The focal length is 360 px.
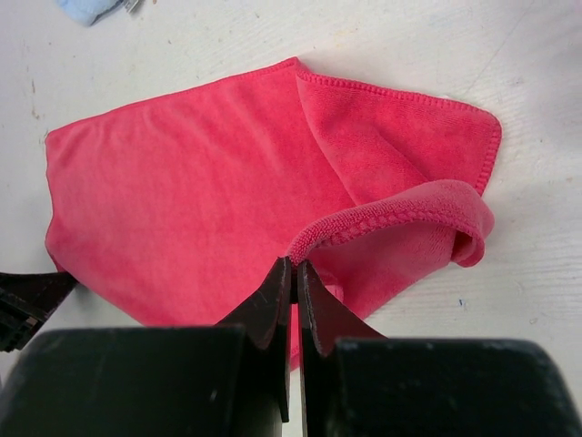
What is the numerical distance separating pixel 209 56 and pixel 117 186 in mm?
190

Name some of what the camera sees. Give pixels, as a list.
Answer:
- blue towel (92, 8)

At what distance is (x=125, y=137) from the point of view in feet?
1.309

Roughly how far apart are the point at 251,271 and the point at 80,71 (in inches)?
13.02

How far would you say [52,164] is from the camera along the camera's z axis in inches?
18.86

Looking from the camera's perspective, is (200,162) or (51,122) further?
(51,122)

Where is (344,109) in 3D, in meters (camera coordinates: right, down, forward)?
(0.034, -0.084, 0.264)

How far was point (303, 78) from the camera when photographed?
0.267 metres

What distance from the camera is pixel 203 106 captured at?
0.338 meters

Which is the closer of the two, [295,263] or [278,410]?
[278,410]

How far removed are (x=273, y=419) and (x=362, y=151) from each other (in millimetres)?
218

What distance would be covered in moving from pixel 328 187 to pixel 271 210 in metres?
0.059

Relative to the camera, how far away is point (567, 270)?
0.702 ft

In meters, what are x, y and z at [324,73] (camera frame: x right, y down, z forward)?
(0.020, -0.117, 0.276)

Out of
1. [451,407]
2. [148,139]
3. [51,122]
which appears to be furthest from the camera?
[51,122]

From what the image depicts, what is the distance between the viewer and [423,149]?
245mm

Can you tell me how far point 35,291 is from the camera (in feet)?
1.371

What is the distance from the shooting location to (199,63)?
1.103 ft
